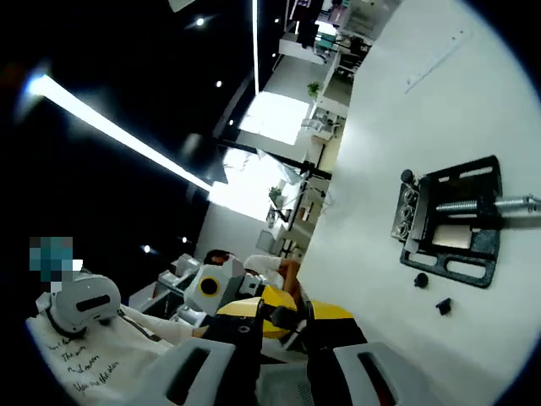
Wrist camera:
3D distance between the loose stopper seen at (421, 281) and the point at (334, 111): 15 ft.
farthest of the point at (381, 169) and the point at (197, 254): The point at (197, 254).
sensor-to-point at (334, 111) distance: 12 ft.
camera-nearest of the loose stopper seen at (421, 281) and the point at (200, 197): The loose stopper seen at (421, 281).
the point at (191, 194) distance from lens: 12 ft.
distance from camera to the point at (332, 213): 2 ft.
